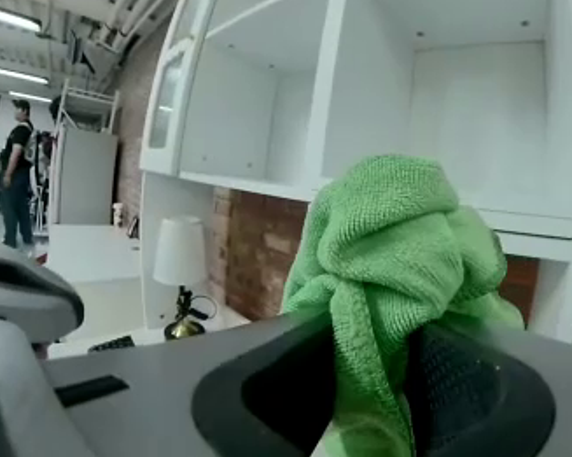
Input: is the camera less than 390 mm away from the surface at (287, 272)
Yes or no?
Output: no
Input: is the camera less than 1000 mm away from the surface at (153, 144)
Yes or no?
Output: yes
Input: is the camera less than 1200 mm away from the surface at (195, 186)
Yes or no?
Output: yes
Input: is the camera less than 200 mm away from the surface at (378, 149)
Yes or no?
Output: no
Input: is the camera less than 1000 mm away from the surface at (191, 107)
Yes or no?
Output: yes
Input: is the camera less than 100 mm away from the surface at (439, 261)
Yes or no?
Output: yes
